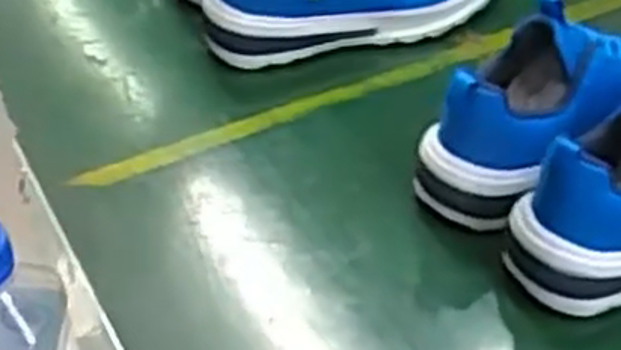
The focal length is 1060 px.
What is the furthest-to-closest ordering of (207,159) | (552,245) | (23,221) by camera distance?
(207,159) > (552,245) > (23,221)

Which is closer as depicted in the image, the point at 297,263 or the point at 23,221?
the point at 23,221

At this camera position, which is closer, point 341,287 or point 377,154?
point 341,287

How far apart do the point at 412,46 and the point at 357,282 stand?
267mm

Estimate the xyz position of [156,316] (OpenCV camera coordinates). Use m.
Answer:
(-0.097, 0.089, 0.661)

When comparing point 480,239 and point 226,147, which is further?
point 226,147

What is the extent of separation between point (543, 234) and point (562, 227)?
0.043 ft

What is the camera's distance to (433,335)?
2.100 ft

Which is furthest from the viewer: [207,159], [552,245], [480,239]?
[207,159]

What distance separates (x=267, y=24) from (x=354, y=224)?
0.202m

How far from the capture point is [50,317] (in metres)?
0.511

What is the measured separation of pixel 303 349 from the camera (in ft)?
2.089

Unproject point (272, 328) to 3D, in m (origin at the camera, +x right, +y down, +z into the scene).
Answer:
(-0.024, 0.094, 0.647)

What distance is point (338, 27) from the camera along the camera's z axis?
0.849 metres

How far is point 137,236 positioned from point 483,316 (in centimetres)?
23.4

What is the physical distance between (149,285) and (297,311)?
9.8 centimetres

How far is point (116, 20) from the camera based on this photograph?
1044 mm

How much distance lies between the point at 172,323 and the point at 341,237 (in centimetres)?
12.8

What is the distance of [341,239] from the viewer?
0.701 metres

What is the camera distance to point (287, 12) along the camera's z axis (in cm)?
83.1

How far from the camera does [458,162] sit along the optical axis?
69.7cm

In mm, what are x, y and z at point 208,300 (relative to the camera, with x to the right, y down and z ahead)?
(-64, 80, 666)

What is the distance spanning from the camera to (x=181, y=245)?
2.299 ft
